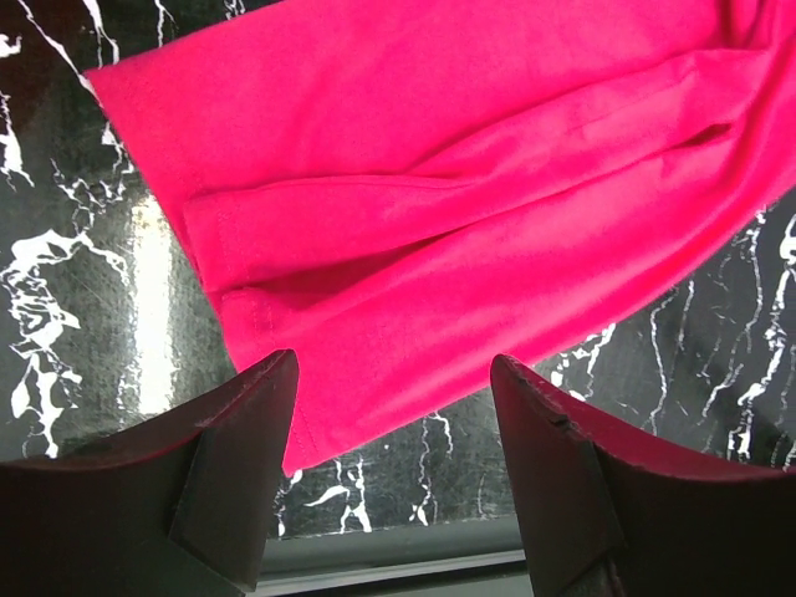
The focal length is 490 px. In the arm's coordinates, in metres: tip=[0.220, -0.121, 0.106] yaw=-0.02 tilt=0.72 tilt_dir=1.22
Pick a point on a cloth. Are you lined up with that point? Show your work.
Cloth: pixel (407, 192)
Going straight down, the gripper lands at: (346, 310)
Offset right in the picture ≈ 0.029 m
Offset up in the picture ≈ 0.055 m
Picture right, in the arm's axes = (cos(yaw), sin(yaw)) = (cos(-0.02), sin(-0.02)) = (1.000, -0.020)
Picture up, in the arm's axes = (-sin(yaw), cos(yaw)) = (0.020, 1.000)
Move = offset right * picture right + offset up * picture up = 0.029 * (1.000, -0.020) + 0.055 * (0.020, 1.000) = (0.030, 0.054) m
Goal = tip + move = (0.220, -0.121) + (0.030, 0.054) = (0.250, -0.067) m
Length of the move = sqrt(0.030^2 + 0.054^2) = 0.062 m
Lined up (within 0.02 m)? 0.062 >= 0.02, so no
